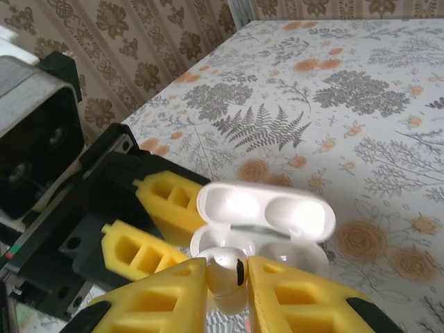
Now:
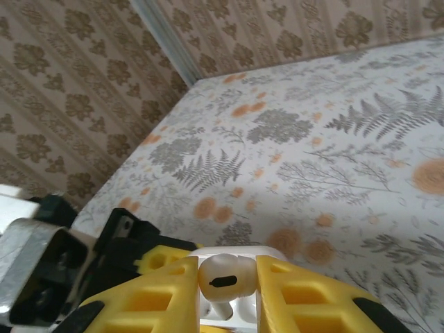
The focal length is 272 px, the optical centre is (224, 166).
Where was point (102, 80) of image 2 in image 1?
out of view
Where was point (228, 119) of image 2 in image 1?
[289, 72]
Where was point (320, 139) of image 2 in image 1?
[419, 119]
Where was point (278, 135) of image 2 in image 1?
[358, 103]
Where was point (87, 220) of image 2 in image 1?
hidden
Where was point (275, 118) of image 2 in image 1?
[353, 82]
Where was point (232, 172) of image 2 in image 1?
[292, 136]
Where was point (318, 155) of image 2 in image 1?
[417, 139]
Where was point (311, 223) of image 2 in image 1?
[404, 223]
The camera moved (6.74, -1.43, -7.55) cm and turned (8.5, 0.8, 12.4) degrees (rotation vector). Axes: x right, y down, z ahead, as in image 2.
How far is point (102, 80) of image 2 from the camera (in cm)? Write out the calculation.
In image 1: out of view, so can't triangulate
Depth ≈ 70.0 cm
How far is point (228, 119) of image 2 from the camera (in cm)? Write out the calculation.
In image 1: (289, 72)
Lens distortion: small
Without the rotation = (289, 72) rotated by (-8.5, -0.8, -12.4) degrees = (266, 105)
Disparity in x = 266 − 228 = 38 px
Pixels from centre = 266 − 224 = 42 px
Depth = (focal length × move right − pixels from centre × move ahead) ÷ disparity = (272 × 6.74 − 42 × (-7.55)) ÷ 38 = (1833.28 − (-317.1)) ÷ 38 = 2150.38 ÷ 38 = 56.6 cm
